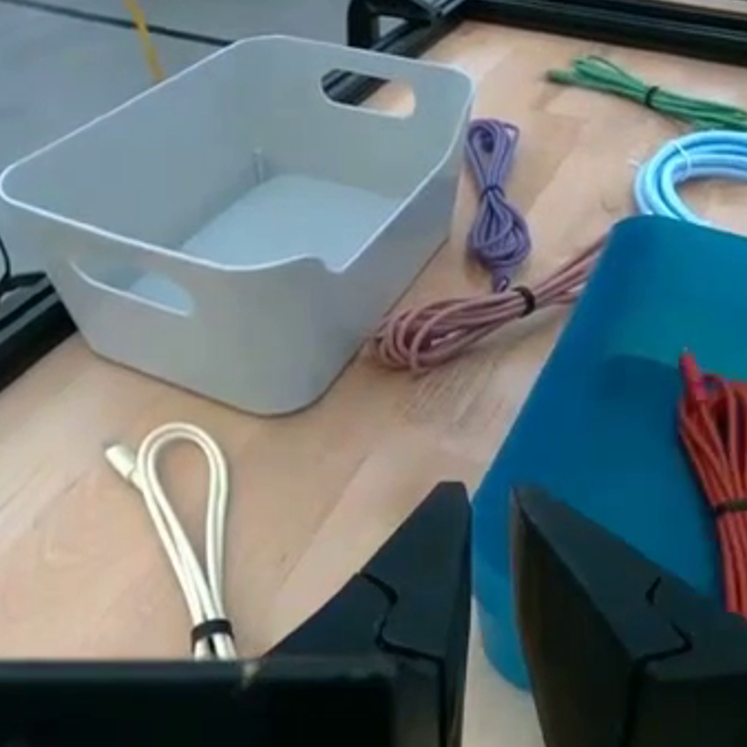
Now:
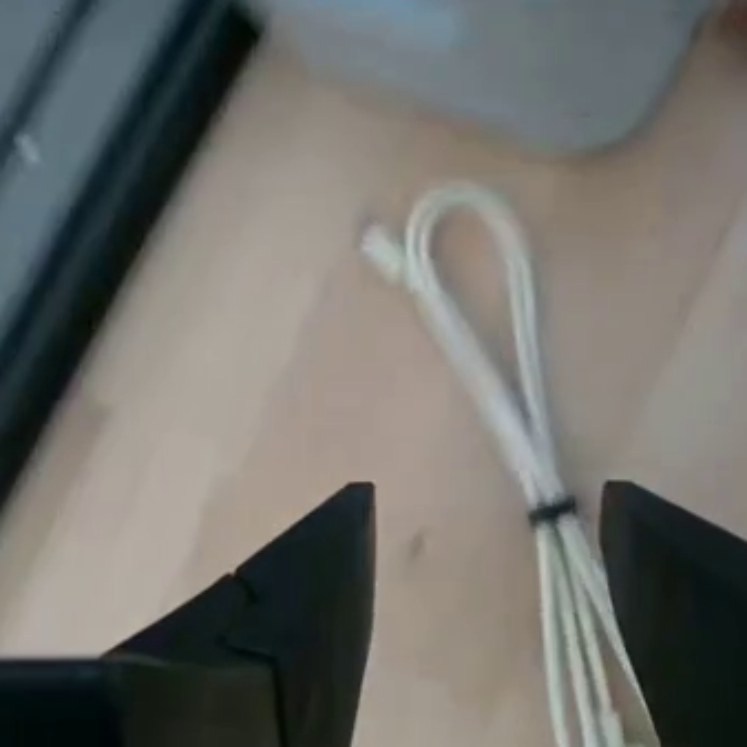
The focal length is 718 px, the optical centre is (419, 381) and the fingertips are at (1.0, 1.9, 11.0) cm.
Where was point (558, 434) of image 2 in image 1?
[227, 583]
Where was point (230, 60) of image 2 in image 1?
[44, 339]
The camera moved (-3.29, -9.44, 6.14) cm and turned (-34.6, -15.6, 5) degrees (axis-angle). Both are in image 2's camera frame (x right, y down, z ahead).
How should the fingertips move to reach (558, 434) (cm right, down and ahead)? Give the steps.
Same point in image 1: (227, 583)
Lens distortion: small
With the camera's turn undone = (227, 583) rotated by (34.6, 15.6, -5) degrees = (430, 141)
Shift in y = 141 - 434 = -293 px
Pixels from centre = 141 - 381 = -240 px
Depth = (focal length · move down - pixels from centre · move ahead) / shift = (718 · (-9.44) - (-240) · 6.14) / (-293) = (-6777.92 - (-1473.6)) / (-293) = -5304.32 / (-293) = 18.1 cm
Right of the camera = (x - centre x) · depth / focal length = (558 - 419) · 18.1 / 718 = 3.5 cm
Down from the camera = (y - centre y) · depth / focal length = (434 - 381) · 18.1 / 718 = 1.3 cm
Offset = (right, down, depth) - fingertips = (3.5, 1.3, 18.1) - (1.0, 1.9, 11.0) = (2.5, -0.6, 7.1) cm
Between the fingers? no
